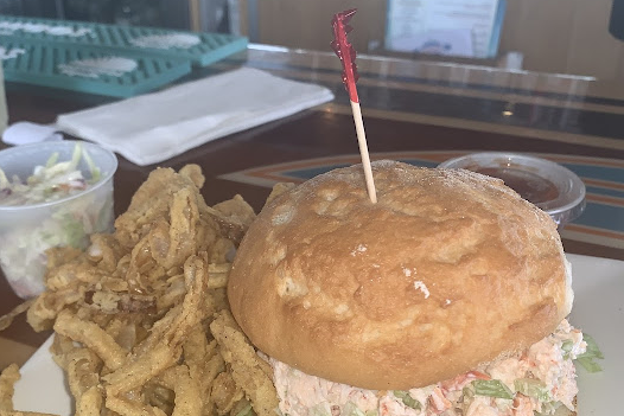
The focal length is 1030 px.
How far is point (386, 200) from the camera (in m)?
0.326
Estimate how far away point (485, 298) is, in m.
0.304
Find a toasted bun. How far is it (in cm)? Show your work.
Location: (399, 275)
Endpoints: (228, 287), (567, 268)
Span in the image = sqrt((567 - 228)^2 + (287 - 268)^2) = 340 px
True span: about 10.3 cm
Distance = focal length * true span / span in the image = 1030 * 10.3 / 340 = 31.2 cm
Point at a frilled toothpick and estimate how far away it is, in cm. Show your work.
Location: (351, 87)
Endpoints: (339, 13), (373, 203)
Span in the image = sqrt((373 - 339)^2 + (203 - 13)^2) = 193 px
True span: about 5.8 cm
Distance = focal length * true span / span in the image = 1030 * 5.8 / 193 = 31.0 cm
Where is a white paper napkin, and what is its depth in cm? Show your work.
Location: (191, 113)
Endpoints: (58, 127), (326, 89)
Span in the image = sqrt((326 - 58)^2 + (127 - 89)^2) = 271 px
True span: about 16.0 cm
Distance = focal length * true span / span in the image = 1030 * 16.0 / 271 = 60.8 cm
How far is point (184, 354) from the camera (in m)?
0.364
